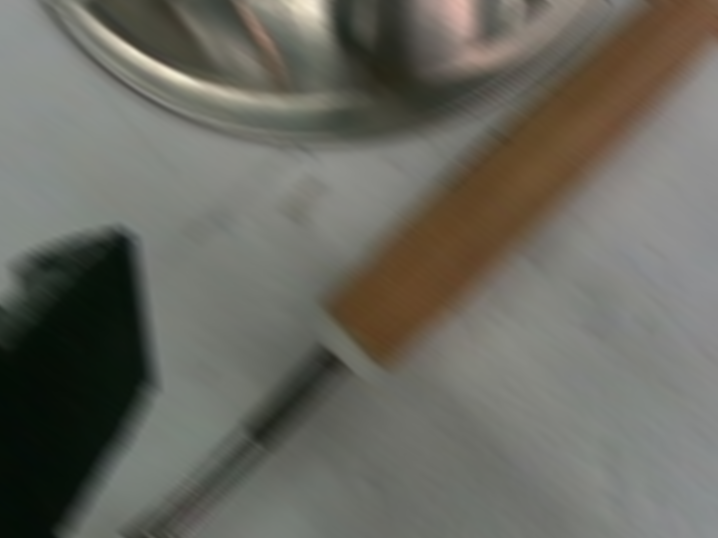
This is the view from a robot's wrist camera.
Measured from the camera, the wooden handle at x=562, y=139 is 12 centimetres away.
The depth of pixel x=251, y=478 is 14 centimetres.
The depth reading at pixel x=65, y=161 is 15 centimetres.
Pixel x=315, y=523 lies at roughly 14 centimetres from the camera.
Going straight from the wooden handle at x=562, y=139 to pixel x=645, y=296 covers 4 centimetres.
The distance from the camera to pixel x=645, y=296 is 14 centimetres.
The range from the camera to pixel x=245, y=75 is 15 centimetres.
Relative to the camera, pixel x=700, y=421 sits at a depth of 14 centimetres.
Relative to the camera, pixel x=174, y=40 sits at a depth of 15 centimetres.
